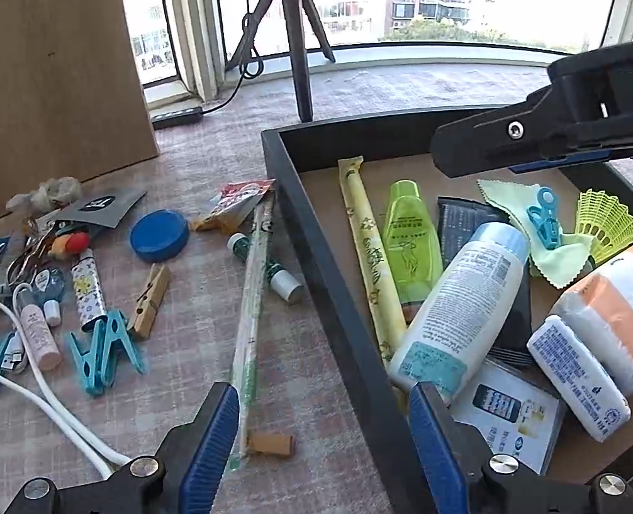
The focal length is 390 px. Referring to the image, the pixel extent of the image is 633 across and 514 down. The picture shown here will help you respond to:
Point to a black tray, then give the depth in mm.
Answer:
[331, 265], 216 mm

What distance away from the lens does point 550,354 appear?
6.94 inches

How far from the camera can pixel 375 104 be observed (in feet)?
1.466

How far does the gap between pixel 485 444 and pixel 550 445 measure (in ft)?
0.423

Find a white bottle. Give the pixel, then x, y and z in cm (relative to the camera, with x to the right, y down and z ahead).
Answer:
(463, 309), at (7.9, 2.7, 19.6)

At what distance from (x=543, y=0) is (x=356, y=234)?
68.5cm

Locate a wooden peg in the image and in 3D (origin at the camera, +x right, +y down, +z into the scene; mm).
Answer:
(151, 299), at (-114, 28, 249)

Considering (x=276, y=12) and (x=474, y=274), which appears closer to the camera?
(x=474, y=274)

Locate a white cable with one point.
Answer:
(49, 396)

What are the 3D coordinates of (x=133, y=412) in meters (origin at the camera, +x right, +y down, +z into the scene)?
(-0.115, 0.094, 0.206)

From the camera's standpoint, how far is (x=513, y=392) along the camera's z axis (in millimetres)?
182

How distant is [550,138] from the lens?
87 millimetres

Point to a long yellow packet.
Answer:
(372, 252)

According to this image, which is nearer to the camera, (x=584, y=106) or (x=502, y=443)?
(x=584, y=106)

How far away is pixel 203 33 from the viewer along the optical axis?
0.400 metres

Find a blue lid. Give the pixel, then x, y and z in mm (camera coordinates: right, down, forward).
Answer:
(159,236), at (-123, -17, 287)

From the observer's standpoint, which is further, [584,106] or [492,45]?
[492,45]

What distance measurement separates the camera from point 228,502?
17.2 cm

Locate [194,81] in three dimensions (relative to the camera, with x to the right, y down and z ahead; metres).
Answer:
(-0.161, -0.235, 0.460)

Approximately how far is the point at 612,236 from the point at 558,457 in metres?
0.178

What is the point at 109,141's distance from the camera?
0.356m

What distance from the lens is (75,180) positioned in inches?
12.96

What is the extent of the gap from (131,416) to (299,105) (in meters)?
0.350
